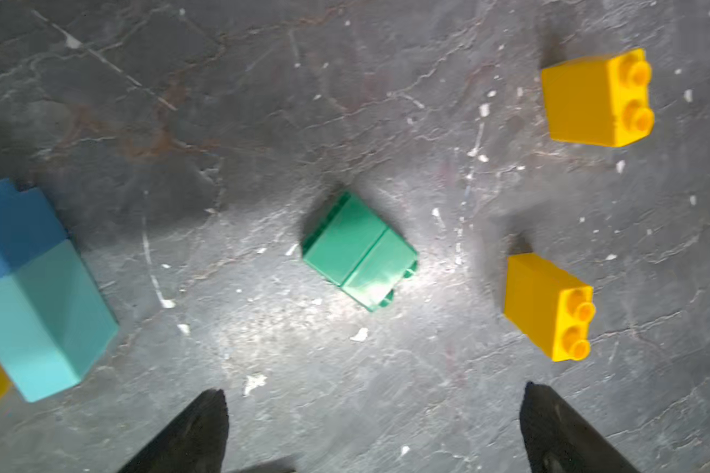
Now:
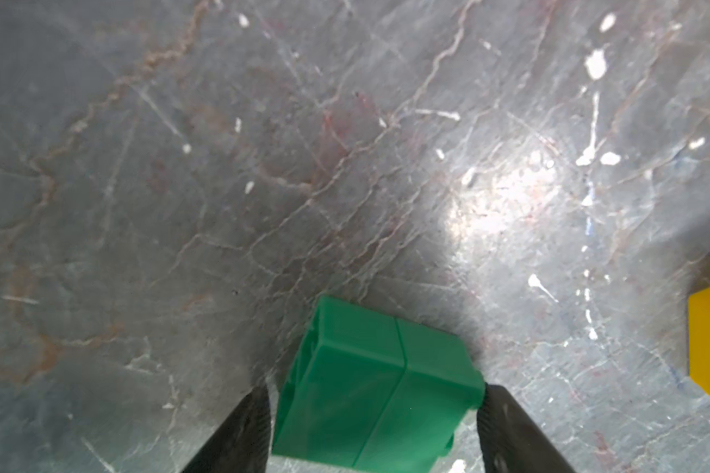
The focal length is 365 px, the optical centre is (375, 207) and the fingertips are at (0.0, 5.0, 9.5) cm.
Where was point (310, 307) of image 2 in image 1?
[319, 178]
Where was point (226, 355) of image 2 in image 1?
[261, 189]
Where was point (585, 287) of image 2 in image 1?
[460, 227]
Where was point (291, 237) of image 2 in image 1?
[326, 132]
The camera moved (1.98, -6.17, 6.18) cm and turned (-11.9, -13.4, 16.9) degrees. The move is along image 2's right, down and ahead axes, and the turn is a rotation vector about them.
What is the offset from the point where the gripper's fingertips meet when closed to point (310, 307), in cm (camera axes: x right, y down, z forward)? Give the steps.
Same point in image 1: (319, 178)
Lens distortion: small
With the camera's turn undone = (319, 178) rotated by (11.9, 13.4, -16.9) degrees = (386, 106)
Parallax in y = 106 - 307 = -201 px
Pixels from centre = 106 - 207 = -101 px
Depth = (focal length × move down - pixels from centre × move ahead) / parallax = (365 × (-6.17) - (-101) × 6.18) / (-201) = (-2252.05 - (-624.18)) / (-201) = -1627.87 / (-201) = 8.1 cm
Right of the camera = (x - centre x) × depth / focal length = (310 - 375) × 8.1 / 365 = -1.4 cm
Down from the camera = (y - centre y) × depth / focal length = (307 - 207) × 8.1 / 365 = 2.2 cm
From the fingertips = (right, down, depth) - fingertips = (-1.4, 2.2, 8.1) - (0.0, 5.0, 9.5) = (-1.4, -2.8, -1.4) cm
If I closed now, would that point be between the fingertips? no
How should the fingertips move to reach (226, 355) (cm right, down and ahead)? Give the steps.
Same point in image 1: (261, 189)
Lens distortion: small
With the camera's turn undone = (261, 189) rotated by (11.9, 13.4, -16.9) degrees = (336, 136)
Parallax in y = 136 - 355 = -219 px
Pixels from centre = 136 - 207 = -71 px
Depth = (focal length × move down - pixels from centre × move ahead) / parallax = (365 × (-6.17) - (-71) × 6.18) / (-219) = (-2252.05 - (-438.78)) / (-219) = -1813.27 / (-219) = 8.3 cm
Right of the camera ≈ -3.4 cm
Down from the camera ≈ 3.2 cm
From the fingertips = (right, down, depth) - fingertips = (-3.4, 3.2, 8.3) - (0.0, 5.0, 9.5) = (-3.4, -1.8, -1.2) cm
If I closed now, would that point be between the fingertips? no
